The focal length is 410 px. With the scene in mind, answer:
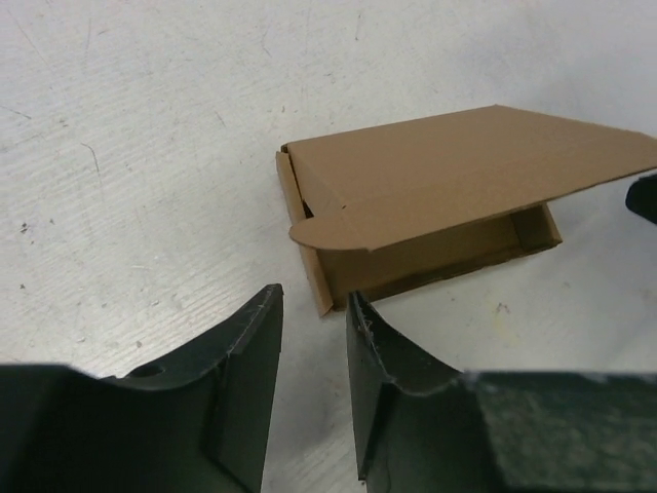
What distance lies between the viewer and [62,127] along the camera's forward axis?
206mm

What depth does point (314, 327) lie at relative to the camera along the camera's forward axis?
0.203 metres

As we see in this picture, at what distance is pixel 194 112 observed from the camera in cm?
22.0

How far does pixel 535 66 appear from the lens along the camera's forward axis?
269 millimetres

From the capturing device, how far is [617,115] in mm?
270

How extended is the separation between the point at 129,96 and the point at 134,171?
0.145 feet

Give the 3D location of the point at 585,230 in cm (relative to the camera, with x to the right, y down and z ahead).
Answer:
(15.8, -1.3, 24.3)

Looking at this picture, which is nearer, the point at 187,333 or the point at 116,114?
the point at 187,333

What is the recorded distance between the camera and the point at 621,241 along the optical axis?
0.245 meters

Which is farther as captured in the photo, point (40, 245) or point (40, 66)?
point (40, 66)

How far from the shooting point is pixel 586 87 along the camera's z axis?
10.70 inches

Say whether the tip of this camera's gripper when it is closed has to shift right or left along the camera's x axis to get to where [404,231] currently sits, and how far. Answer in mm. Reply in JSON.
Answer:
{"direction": "right", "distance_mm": 28}

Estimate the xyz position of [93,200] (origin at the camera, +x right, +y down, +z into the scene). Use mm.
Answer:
(-116, -25, 200)

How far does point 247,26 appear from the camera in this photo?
0.785 feet

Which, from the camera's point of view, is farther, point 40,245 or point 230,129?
point 230,129

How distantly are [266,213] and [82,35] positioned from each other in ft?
0.469

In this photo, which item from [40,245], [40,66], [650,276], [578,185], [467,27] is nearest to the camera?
[578,185]

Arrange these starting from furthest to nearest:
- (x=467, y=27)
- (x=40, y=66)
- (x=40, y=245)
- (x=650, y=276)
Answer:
(x=467, y=27) → (x=650, y=276) → (x=40, y=66) → (x=40, y=245)

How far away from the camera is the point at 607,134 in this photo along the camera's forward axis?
165 mm

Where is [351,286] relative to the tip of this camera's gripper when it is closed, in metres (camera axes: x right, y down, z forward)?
(0.018, 0.001, 0.060)

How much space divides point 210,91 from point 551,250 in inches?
8.52

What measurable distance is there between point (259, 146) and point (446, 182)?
0.117 metres

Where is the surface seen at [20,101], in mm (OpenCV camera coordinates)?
(-158, -77, 206)

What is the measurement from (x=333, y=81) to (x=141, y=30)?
0.113 m

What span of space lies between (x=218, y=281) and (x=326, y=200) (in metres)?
0.080

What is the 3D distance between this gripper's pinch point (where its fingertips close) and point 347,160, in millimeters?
63

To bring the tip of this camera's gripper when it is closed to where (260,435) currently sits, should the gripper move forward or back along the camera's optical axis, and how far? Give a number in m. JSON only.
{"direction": "back", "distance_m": 0.046}
